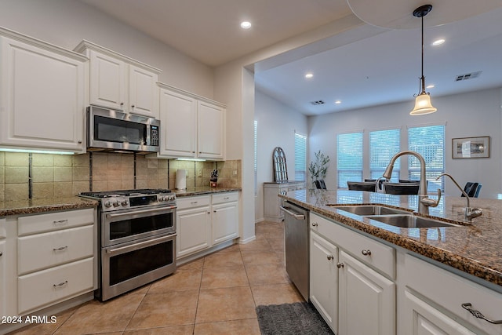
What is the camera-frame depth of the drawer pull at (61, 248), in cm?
188.6
